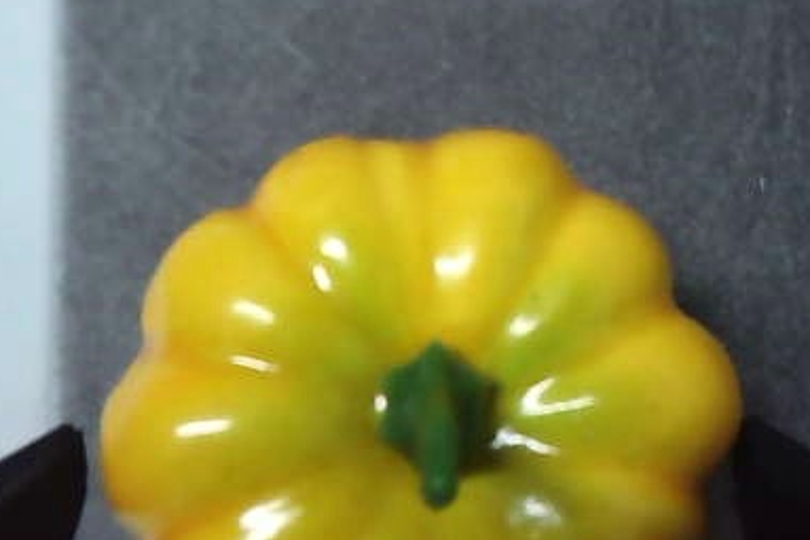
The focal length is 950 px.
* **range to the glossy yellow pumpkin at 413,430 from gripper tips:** 2.2 cm.
